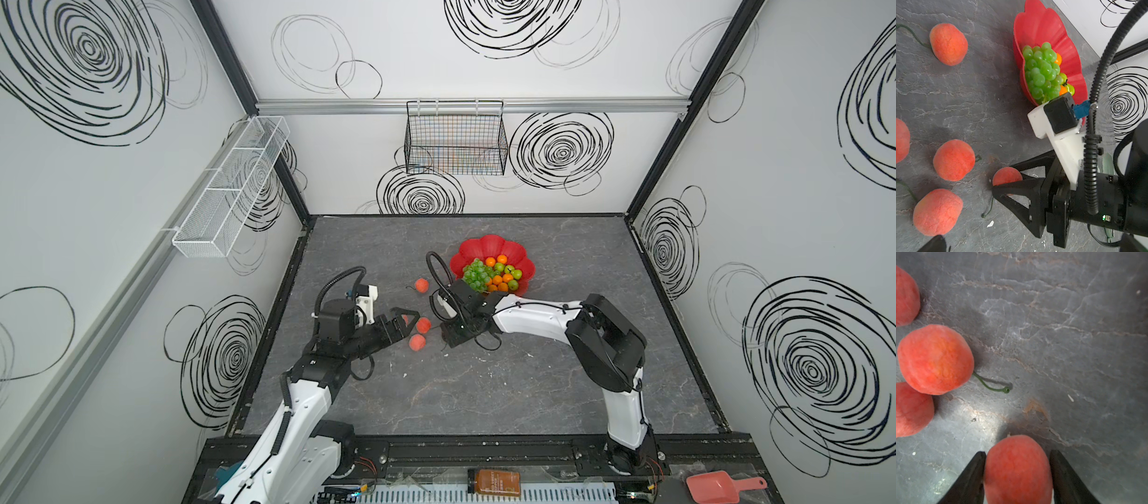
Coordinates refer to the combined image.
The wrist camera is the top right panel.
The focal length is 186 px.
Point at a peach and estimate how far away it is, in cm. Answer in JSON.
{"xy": [1007, 176], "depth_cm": 25.0}
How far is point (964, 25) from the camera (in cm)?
27.6
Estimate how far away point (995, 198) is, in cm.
24.3
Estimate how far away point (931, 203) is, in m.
0.172
